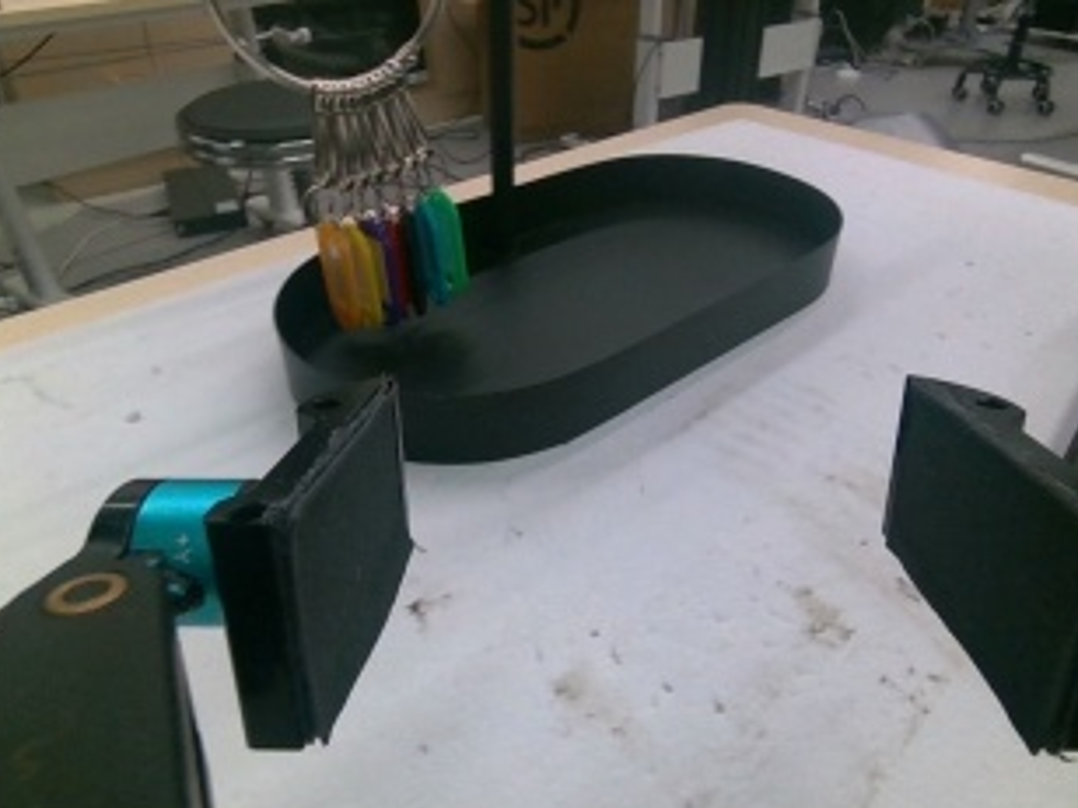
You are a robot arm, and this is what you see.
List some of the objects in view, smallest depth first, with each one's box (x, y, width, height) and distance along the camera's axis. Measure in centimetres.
colorful key tag: [318, 220, 42, 112], 29.4 cm
colorful key tag: [340, 217, 42, 112], 30.5 cm
colorful key tag: [424, 189, 45, 105], 31.3 cm
colorful key tag: [413, 203, 39, 101], 31.4 cm
black oval tray: [273, 157, 571, 305], 38.4 cm
black stool: [178, 80, 137, 151], 100.9 cm
cardboard box: [514, 0, 126, 143], 246.3 cm
black office chair: [952, 0, 105, 115], 302.2 cm

